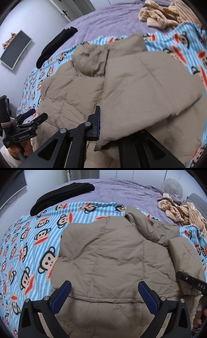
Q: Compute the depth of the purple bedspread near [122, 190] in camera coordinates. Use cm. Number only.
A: 44.2
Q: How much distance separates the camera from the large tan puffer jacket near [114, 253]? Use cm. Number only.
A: 15.9
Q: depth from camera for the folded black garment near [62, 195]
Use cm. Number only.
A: 33.1
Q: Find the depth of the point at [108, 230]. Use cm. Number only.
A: 17.7
